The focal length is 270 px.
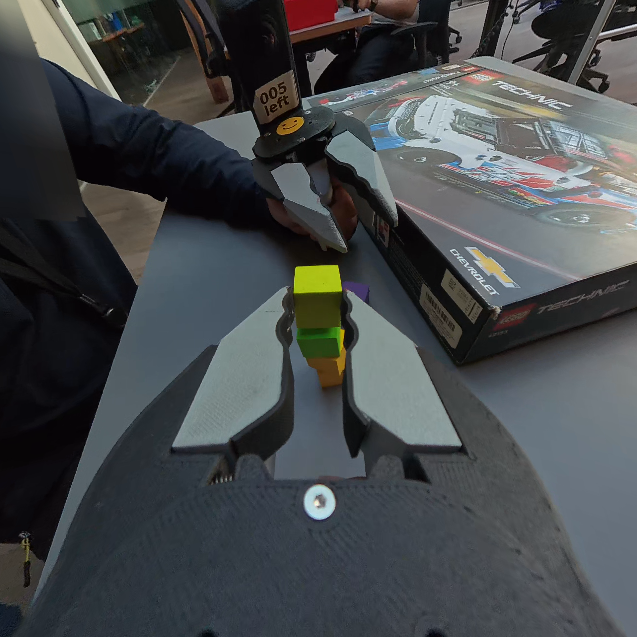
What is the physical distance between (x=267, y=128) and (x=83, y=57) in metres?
4.613

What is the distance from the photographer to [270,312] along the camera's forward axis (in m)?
0.113

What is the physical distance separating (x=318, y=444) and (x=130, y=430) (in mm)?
149

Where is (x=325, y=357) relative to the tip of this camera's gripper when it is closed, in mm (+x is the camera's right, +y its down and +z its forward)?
(5, 39, 22)

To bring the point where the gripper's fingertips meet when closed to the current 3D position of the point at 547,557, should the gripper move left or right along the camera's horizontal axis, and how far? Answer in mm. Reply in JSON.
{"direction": "right", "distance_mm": 40}

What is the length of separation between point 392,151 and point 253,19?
17.0 cm

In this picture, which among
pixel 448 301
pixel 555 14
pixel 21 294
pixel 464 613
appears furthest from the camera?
pixel 555 14

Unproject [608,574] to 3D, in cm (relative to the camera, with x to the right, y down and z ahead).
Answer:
(14.8, 13.1, 13.7)

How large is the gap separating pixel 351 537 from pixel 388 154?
0.332 meters

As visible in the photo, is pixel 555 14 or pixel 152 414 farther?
pixel 555 14

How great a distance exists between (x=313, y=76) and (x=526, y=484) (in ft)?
13.811

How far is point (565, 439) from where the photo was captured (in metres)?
0.173

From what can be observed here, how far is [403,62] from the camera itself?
1.569 metres

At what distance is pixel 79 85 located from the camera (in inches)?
12.89

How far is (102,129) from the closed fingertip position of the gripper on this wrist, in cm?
39.3

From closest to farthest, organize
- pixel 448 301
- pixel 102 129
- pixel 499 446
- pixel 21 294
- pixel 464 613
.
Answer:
pixel 464 613
pixel 499 446
pixel 448 301
pixel 21 294
pixel 102 129

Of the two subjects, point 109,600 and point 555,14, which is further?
point 555,14

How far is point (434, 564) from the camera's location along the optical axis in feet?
0.140

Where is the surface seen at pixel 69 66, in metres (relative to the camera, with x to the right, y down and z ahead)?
(-2.603, -2.630, 2.790)

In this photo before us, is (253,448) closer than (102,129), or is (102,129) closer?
(253,448)

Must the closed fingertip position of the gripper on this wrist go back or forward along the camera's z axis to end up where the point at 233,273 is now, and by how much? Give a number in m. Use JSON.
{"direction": "forward", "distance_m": 0.164}

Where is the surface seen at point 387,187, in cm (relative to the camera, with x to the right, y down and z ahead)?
(4.6, -8.8, 18.0)

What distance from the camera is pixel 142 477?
57 millimetres

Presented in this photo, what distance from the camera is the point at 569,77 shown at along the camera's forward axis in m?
1.519

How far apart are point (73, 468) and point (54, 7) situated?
4606 millimetres

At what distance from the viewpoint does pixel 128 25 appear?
4.200 metres

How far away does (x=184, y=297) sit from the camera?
30.3cm
